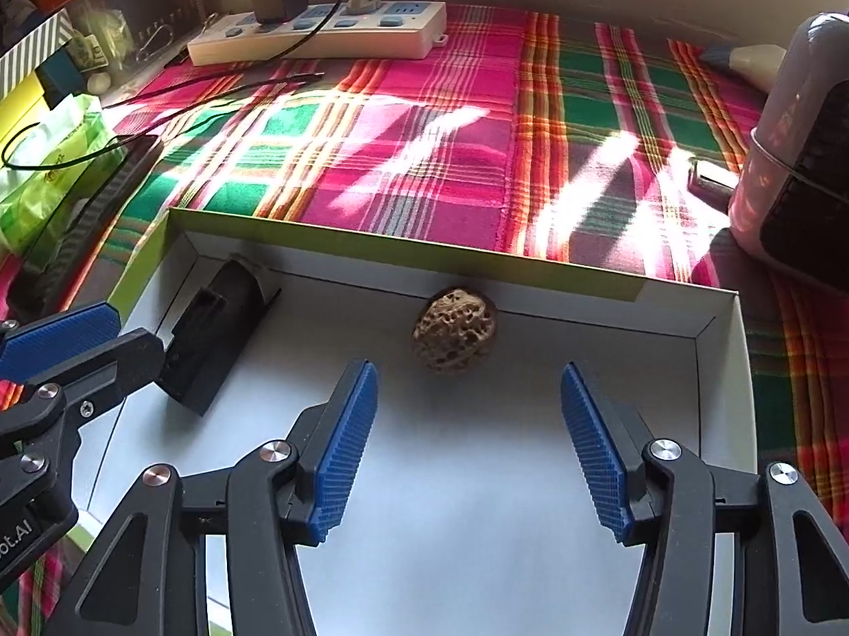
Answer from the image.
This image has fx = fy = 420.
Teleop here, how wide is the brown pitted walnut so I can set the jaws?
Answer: I'd say 2.5 centimeters.
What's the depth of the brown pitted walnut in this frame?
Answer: It's about 13.2 centimeters away.
